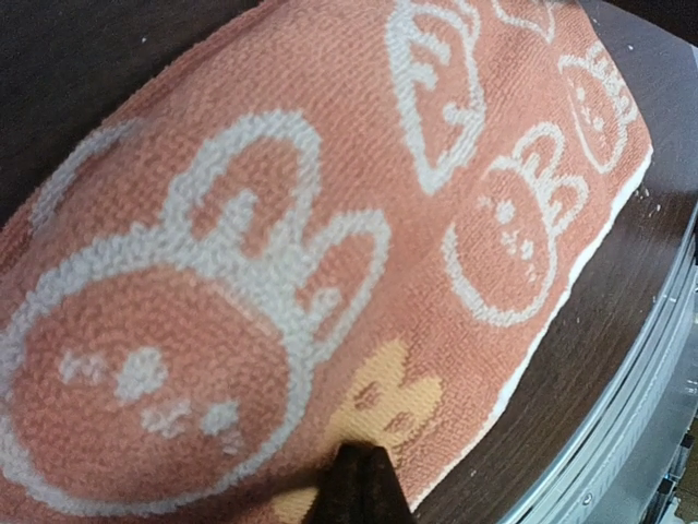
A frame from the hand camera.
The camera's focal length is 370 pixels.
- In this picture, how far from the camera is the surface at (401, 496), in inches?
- Approx. 2.7 in.
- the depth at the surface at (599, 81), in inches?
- Approx. 4.5 in.
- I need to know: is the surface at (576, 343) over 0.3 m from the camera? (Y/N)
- N.
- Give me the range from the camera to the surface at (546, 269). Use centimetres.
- Approx. 10.7 cm.
